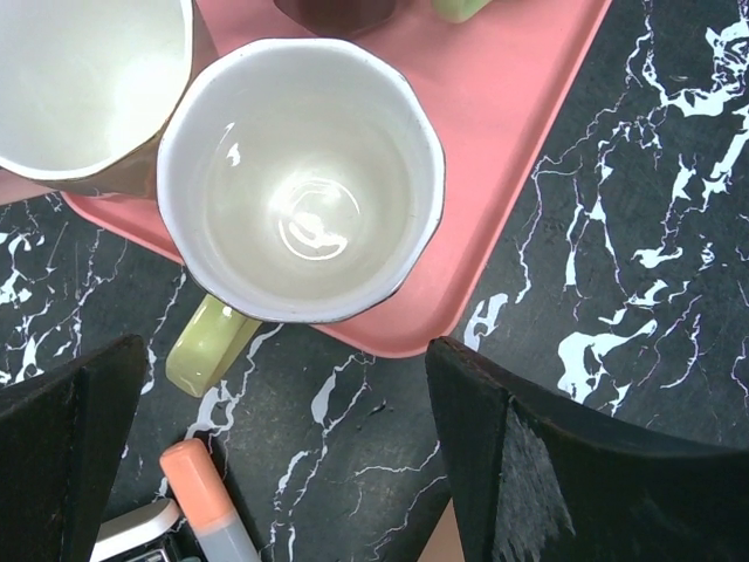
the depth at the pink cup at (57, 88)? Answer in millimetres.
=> 165
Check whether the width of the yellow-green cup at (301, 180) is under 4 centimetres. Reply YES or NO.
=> NO
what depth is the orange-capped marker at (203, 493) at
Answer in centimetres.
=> 24.9
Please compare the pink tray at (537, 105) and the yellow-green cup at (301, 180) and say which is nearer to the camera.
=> yellow-green cup
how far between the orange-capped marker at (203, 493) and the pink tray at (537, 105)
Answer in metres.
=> 0.250
